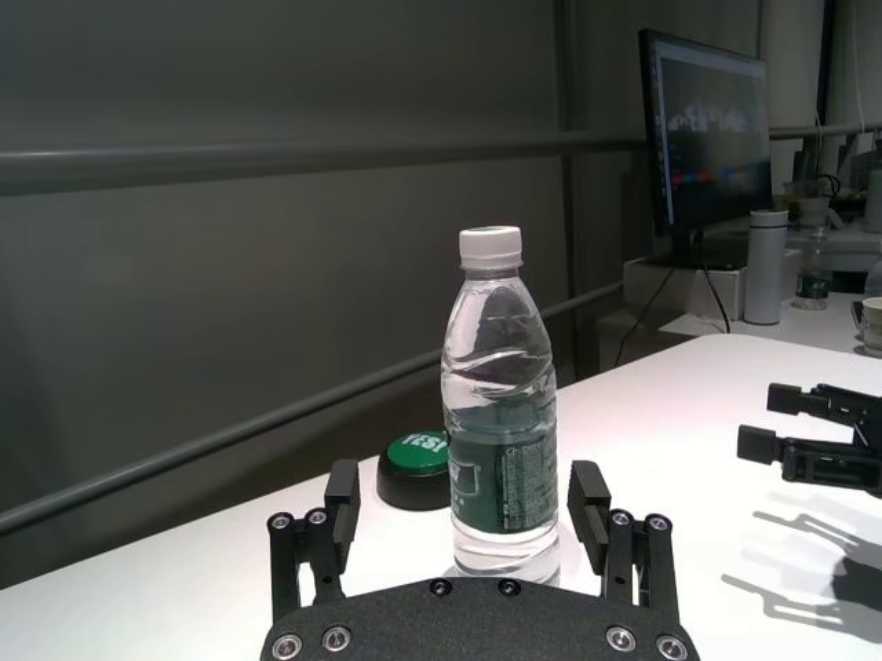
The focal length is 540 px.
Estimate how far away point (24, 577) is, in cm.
75.0
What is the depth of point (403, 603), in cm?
10.3
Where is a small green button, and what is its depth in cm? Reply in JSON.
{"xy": [418, 453], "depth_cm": 44.4}
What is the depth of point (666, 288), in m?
1.202
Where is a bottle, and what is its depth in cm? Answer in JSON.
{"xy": [498, 371], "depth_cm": 27.3}
